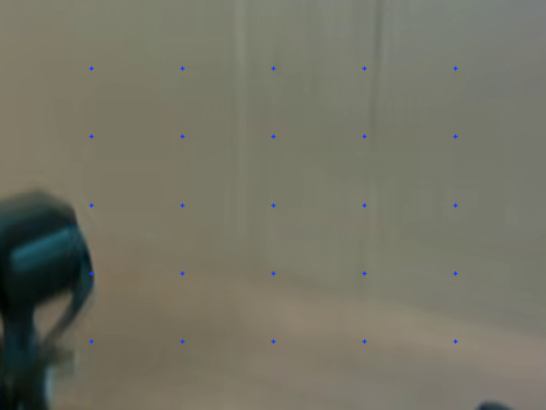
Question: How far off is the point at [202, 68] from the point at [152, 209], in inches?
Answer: 7.7 inches

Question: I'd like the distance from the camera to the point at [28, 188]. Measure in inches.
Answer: 33.2 inches

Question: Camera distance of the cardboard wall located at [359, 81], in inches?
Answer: 24.5 inches

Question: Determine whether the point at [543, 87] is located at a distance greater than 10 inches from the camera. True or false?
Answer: true

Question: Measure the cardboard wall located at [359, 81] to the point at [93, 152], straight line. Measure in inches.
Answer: 13.5 inches

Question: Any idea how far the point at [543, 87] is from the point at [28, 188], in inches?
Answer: 24.5 inches

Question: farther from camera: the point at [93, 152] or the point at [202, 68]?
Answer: the point at [93, 152]

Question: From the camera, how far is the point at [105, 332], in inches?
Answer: 24.7 inches

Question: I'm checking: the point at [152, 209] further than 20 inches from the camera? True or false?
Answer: true

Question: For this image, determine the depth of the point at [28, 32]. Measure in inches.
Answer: 29.2 inches

